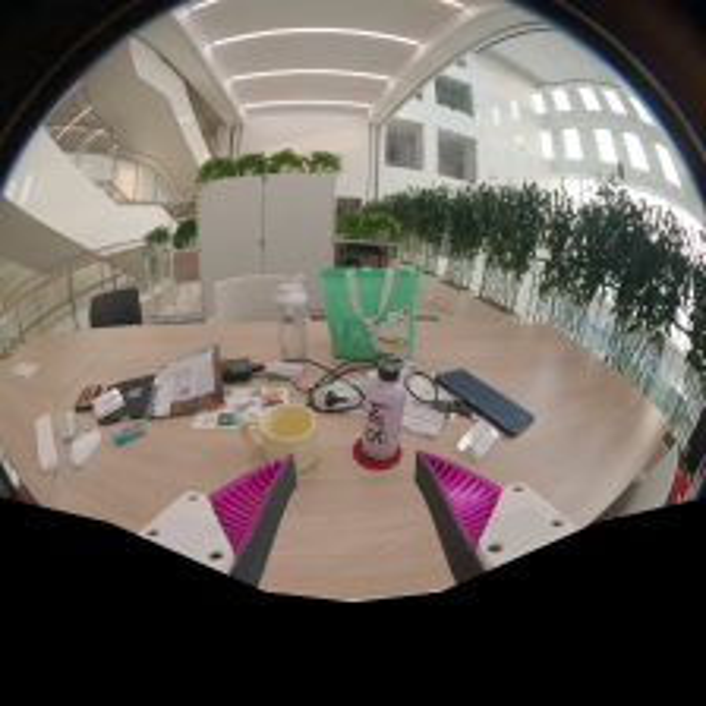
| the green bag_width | 24 cm |
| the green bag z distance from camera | 73 cm |
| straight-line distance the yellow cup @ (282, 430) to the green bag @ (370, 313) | 40 cm |
